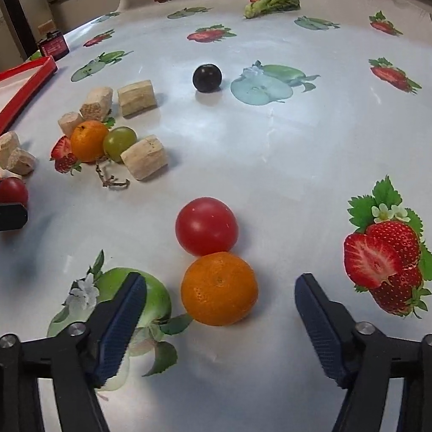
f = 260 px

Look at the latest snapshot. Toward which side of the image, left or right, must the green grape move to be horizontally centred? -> right
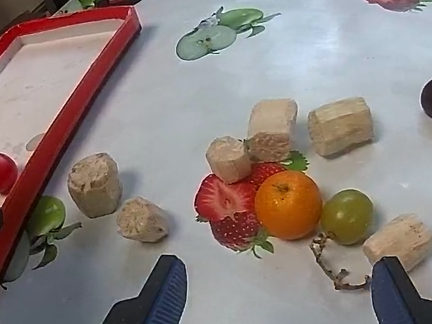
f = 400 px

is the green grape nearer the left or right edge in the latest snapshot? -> right
